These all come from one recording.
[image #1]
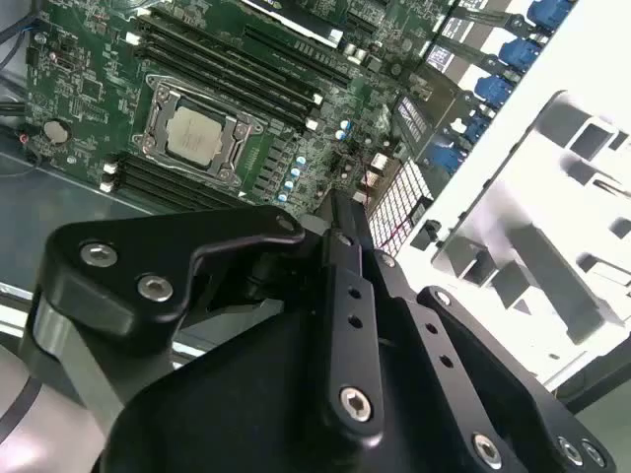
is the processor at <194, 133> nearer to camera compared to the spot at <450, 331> No.
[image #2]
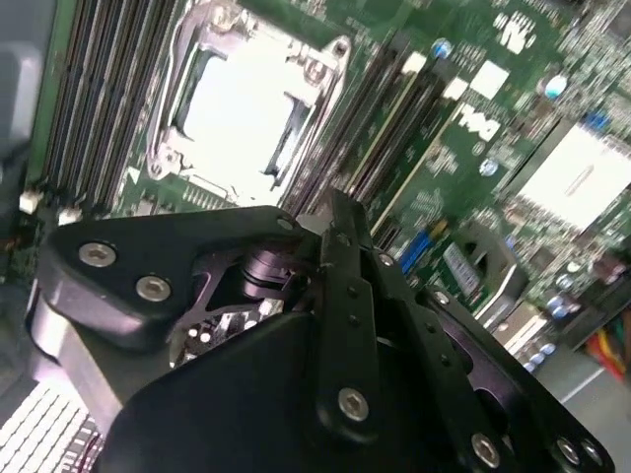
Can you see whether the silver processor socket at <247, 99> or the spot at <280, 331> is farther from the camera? The silver processor socket at <247, 99>.
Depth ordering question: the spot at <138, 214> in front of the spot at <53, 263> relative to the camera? No.
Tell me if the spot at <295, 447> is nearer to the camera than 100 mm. Yes.
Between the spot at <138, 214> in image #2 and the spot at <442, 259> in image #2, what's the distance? Around 157 mm.
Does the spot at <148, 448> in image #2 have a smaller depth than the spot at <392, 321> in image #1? Yes.
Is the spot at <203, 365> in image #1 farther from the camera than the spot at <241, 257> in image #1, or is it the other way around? The spot at <241, 257> in image #1.
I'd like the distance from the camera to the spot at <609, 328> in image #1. Around 277 mm.
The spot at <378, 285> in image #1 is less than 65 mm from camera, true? No.
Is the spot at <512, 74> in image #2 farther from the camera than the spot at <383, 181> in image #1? No.
